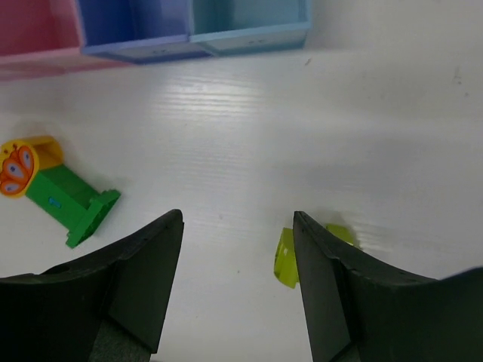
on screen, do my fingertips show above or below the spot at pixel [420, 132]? Below
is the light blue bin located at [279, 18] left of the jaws No
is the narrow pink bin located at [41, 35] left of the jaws Yes
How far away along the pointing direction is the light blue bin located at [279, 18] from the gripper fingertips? 16.9 centimetres
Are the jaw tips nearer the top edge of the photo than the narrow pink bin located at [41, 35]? No
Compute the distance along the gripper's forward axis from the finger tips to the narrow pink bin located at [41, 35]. 16.9 centimetres
